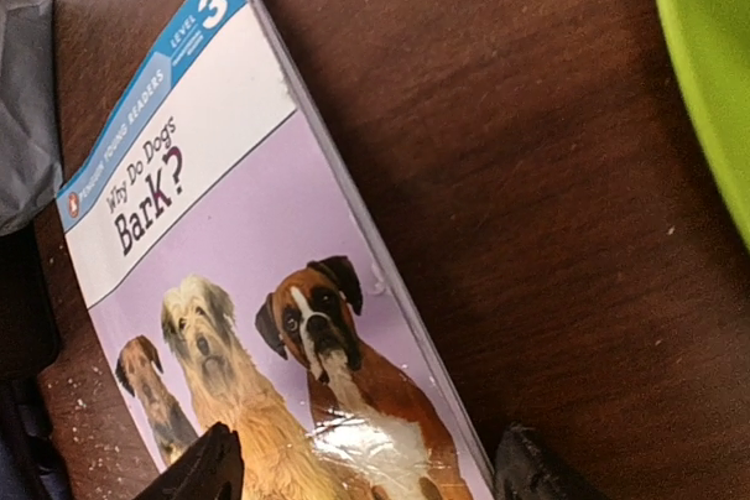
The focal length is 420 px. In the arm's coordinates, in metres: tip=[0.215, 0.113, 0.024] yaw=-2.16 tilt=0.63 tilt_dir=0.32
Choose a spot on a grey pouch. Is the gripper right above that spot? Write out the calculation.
Grey pouch: pixel (9, 139)
Going straight down, the gripper lands at: (376, 438)
Gap right in the picture ~ -0.201 m
Gap up in the picture ~ 0.099 m
Picture right, in the arm's axes = (cos(yaw), sin(yaw)) = (cos(-2.16), sin(-2.16)) = (-0.556, -0.831)
Picture up, in the arm's axes = (-sin(yaw), cos(yaw)) = (0.831, -0.556)
Move = gap right * picture right + gap up * picture up = -0.201 * (-0.556, -0.831) + 0.099 * (0.831, -0.556) = (0.194, 0.112) m
New position = tip + move = (0.215, 0.113) + (0.194, 0.112) = (0.409, 0.225) m
Distance to move = sqrt(0.194**2 + 0.112**2) = 0.224 m
Lined up (within 0.02 m)? 0.224 >= 0.02, so no
